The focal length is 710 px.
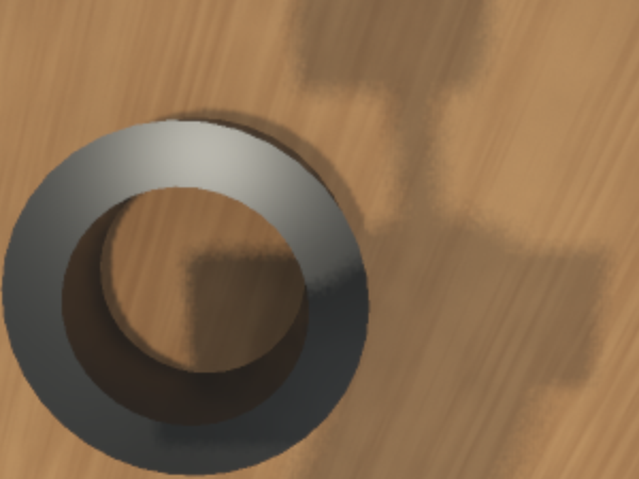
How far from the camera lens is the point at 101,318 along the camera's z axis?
9.78 inches

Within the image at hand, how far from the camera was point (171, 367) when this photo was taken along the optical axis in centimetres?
26.5

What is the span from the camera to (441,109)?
25.4 centimetres

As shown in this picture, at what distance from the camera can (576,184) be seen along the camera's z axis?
0.261m

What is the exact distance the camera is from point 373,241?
26.1 cm

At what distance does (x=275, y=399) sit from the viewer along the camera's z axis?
21.9 centimetres

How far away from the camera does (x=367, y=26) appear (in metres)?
0.248

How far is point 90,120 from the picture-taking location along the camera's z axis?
0.815 ft

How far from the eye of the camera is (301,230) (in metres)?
0.210

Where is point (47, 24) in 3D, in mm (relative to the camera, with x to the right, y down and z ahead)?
(-91, -71, 242)
